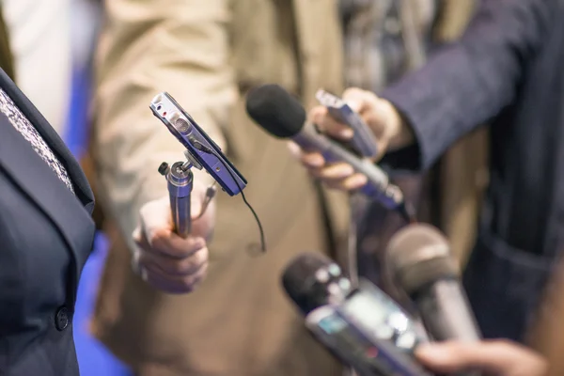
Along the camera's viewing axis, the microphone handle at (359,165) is 1.11 m out.
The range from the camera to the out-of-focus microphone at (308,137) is 1.06 m.
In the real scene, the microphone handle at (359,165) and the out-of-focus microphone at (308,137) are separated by 0.08 m, point to point.
